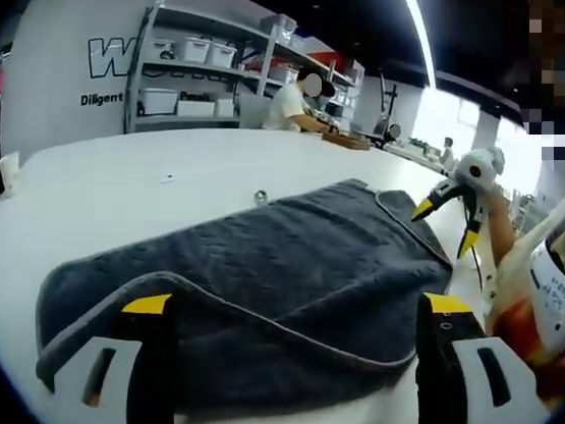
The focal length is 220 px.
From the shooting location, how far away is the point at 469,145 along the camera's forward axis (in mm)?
3681

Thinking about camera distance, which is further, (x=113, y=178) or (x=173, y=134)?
(x=173, y=134)

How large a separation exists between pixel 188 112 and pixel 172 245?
7.621ft

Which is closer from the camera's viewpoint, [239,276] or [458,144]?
[239,276]

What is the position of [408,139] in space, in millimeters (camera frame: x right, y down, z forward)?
(2385, -1372, 3427)

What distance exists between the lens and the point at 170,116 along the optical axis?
1.829m

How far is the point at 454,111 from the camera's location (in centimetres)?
371.3

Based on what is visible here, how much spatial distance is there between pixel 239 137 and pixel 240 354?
0.911 meters

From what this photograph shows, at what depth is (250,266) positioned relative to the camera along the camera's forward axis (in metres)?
0.219

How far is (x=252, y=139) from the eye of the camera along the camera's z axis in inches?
36.39

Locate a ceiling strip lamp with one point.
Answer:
(417, 21)

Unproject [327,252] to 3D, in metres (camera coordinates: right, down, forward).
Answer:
(0.056, 0.051, 0.266)

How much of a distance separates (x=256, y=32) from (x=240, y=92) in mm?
1028

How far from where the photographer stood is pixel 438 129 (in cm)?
412.5

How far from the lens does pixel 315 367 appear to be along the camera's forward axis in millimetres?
128

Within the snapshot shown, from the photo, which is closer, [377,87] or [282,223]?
[282,223]

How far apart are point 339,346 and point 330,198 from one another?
0.324 metres

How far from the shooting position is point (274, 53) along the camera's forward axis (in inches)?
103.46
